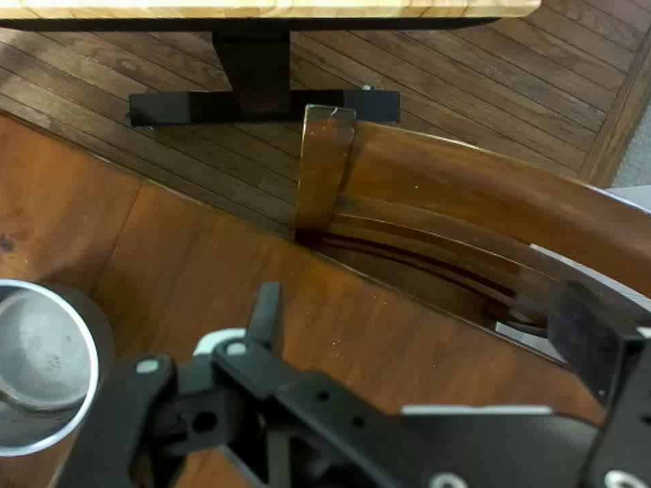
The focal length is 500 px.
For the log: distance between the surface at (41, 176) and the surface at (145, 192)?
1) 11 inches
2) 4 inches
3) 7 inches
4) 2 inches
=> 2)
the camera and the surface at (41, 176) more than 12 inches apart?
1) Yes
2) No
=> 1)
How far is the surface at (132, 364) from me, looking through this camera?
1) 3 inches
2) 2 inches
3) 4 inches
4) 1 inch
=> 3)
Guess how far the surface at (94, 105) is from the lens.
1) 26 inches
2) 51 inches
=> 2)
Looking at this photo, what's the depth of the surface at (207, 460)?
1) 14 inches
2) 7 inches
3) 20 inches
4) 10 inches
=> 3)
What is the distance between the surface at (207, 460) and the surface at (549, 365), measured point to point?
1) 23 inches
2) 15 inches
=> 2)
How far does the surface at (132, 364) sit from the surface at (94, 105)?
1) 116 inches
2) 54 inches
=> 2)
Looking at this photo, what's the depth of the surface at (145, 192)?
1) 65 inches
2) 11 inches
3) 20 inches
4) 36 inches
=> 3)
